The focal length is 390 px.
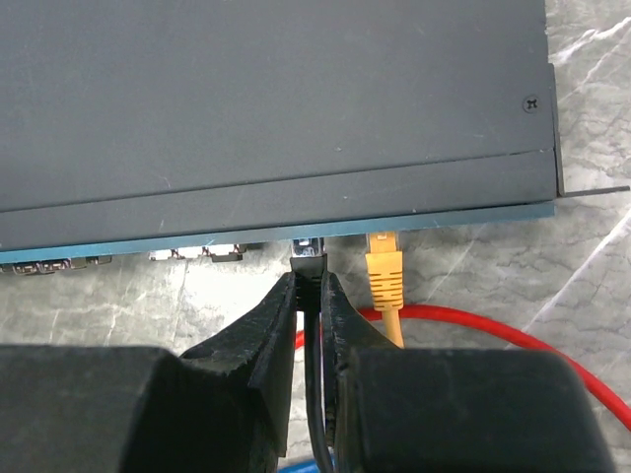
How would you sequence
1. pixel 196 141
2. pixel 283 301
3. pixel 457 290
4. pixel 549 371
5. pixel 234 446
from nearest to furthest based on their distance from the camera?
pixel 549 371
pixel 234 446
pixel 283 301
pixel 196 141
pixel 457 290

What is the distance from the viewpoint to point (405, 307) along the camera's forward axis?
0.17 m

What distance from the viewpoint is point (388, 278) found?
141 mm

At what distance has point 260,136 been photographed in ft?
0.44

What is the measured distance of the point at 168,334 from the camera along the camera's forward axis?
19.1cm

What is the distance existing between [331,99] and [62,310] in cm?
17.9

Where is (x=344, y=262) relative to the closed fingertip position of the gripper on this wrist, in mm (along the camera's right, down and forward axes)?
(15, -6, 25)

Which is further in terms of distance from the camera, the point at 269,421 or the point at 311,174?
the point at 311,174

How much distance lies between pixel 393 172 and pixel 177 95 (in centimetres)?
8.1

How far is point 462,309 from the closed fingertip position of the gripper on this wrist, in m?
0.07

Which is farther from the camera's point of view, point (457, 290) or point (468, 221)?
point (457, 290)

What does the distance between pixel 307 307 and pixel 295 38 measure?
0.309ft

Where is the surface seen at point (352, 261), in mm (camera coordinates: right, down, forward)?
(13, 12, 174)

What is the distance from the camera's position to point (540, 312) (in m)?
0.16

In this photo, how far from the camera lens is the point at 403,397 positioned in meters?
0.03

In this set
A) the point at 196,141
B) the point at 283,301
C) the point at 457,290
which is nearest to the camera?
the point at 283,301

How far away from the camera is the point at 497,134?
120 millimetres

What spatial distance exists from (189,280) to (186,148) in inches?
2.95

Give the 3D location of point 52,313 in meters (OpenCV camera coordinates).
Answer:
(-0.143, 0.042, 0.203)

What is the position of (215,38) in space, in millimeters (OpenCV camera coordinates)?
(-37, -68, 134)

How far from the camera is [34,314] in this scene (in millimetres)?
205

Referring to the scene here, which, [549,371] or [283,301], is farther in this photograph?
[283,301]

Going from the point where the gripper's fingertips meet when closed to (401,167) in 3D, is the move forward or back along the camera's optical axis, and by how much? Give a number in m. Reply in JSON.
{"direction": "back", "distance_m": 0.024}

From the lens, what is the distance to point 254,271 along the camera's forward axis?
0.596ft

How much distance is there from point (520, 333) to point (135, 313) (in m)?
0.18

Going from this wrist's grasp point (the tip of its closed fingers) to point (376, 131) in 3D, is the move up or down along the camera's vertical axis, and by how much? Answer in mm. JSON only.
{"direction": "up", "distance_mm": 52}

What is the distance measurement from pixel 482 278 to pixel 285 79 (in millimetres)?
113
